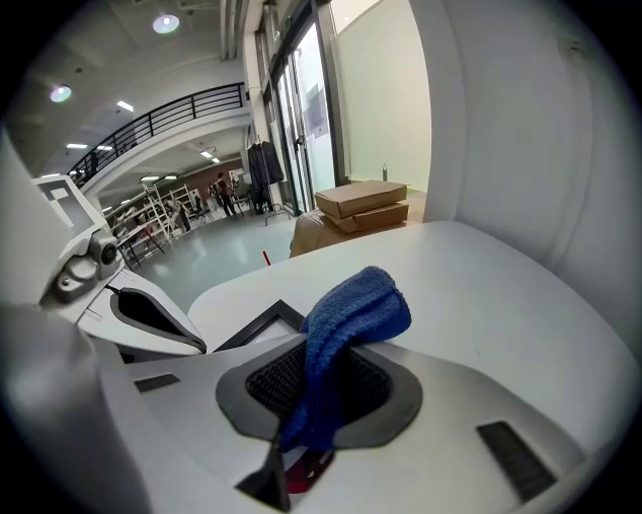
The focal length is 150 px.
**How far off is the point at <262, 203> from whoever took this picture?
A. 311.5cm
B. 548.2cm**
A. 311.5cm

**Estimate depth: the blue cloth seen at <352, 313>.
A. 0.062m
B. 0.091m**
B. 0.091m

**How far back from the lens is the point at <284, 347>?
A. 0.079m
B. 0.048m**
A. 0.079m

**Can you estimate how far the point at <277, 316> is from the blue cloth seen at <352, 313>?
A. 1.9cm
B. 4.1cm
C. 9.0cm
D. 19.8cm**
C. 9.0cm

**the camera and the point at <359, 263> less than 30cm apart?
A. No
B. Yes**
B. Yes

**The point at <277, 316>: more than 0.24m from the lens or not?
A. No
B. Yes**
A. No

